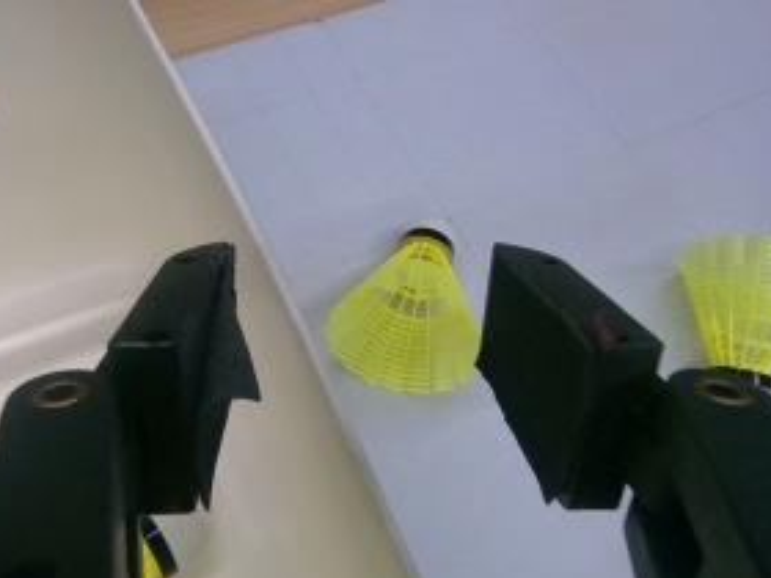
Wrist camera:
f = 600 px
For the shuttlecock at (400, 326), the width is 0.060 m.
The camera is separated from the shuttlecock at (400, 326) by 0.257 m.
